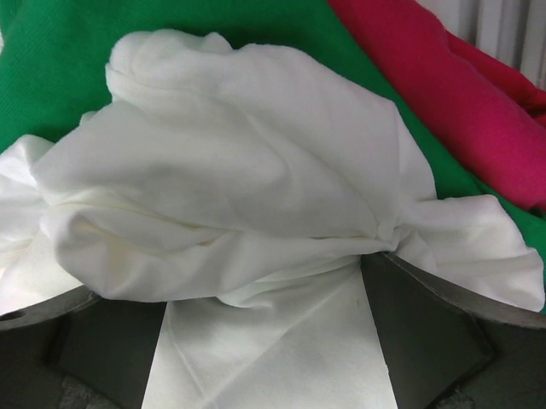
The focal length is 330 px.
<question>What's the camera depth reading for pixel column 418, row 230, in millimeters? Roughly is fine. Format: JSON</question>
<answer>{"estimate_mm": 117}</answer>
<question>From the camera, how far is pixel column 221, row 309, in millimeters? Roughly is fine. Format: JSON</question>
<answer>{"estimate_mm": 123}</answer>
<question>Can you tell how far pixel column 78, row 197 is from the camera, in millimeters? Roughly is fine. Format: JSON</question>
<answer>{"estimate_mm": 90}</answer>
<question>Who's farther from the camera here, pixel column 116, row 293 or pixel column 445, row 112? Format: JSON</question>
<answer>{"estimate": "pixel column 445, row 112"}</answer>
